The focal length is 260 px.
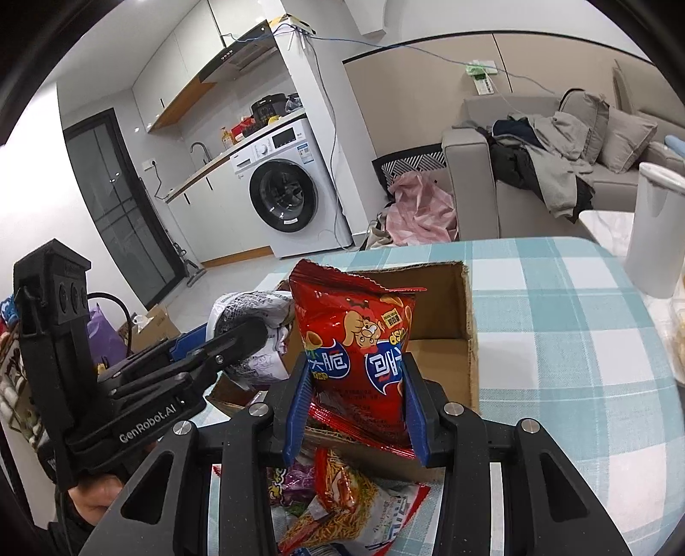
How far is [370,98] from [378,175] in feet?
2.844

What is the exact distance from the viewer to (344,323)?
100mm

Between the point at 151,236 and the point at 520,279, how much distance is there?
126.16 inches

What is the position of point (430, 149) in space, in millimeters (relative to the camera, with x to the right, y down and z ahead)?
(671, -1278, 1958)

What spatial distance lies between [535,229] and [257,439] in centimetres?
139.5

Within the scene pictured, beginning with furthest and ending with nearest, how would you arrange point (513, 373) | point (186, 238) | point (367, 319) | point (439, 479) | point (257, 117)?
point (186, 238)
point (257, 117)
point (513, 373)
point (439, 479)
point (367, 319)

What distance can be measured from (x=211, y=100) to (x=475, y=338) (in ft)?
11.144

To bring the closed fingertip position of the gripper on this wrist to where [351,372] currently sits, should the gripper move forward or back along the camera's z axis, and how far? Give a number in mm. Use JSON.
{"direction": "back", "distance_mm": 27}

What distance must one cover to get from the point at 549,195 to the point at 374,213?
1564 millimetres

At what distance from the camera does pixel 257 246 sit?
2.384m

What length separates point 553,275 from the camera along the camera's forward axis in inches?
12.51

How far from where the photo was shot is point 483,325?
30.4 centimetres

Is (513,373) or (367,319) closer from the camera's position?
(367,319)

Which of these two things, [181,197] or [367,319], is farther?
[181,197]

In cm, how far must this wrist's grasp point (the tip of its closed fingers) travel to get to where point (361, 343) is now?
3.4

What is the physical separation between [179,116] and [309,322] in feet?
12.185

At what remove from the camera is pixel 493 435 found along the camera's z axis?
66 millimetres

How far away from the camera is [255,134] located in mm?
1628

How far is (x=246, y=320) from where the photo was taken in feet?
0.712

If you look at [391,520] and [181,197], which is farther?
[181,197]

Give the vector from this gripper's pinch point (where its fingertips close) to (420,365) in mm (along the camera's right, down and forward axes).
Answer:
(74, 42, 153)

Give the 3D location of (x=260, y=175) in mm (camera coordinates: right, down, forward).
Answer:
(-699, -908, 1745)

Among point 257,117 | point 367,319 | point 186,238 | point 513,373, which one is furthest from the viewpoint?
point 186,238

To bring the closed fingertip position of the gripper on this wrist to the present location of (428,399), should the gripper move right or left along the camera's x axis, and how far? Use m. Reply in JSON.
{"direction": "right", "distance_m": 0.024}

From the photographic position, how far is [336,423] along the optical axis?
116 mm

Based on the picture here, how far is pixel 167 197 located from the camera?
2311mm

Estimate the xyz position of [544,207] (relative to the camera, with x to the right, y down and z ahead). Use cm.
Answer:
(88.7, -41.4, 93.5)
